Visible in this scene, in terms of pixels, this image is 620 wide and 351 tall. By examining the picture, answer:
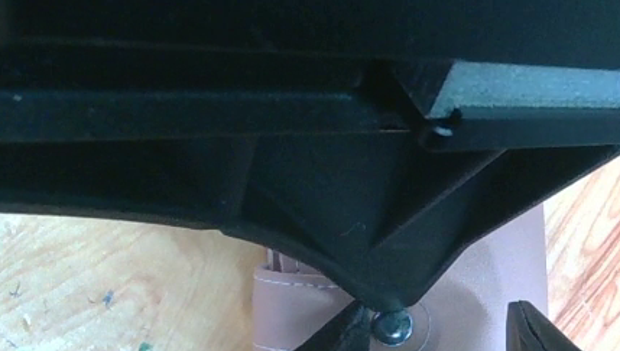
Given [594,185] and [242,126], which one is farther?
[594,185]

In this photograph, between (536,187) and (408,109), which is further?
(536,187)

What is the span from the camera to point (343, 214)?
10.6 cm

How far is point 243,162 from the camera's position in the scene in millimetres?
75

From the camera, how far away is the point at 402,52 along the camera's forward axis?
4.8 cm

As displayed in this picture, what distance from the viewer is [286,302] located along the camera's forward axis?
0.154 meters

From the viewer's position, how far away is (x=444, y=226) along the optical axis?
12.1 cm

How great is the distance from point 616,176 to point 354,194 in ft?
0.404

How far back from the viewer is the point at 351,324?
121 mm

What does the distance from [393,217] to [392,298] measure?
0.033 metres

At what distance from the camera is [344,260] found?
0.383 feet

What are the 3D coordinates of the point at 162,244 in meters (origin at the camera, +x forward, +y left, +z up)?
(0.166, 0.036, -0.018)

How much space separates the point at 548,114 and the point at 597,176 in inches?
5.53

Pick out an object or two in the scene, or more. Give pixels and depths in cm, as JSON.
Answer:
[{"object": "snap button", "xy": [403, 331], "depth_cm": 16.7}]

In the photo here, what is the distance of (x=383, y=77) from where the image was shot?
2.42 inches

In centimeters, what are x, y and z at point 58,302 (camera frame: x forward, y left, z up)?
(16.2, 5.9, -3.1)

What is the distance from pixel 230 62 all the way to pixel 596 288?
168 mm

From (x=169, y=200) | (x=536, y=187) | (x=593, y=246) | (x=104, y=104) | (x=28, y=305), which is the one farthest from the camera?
(x=593, y=246)
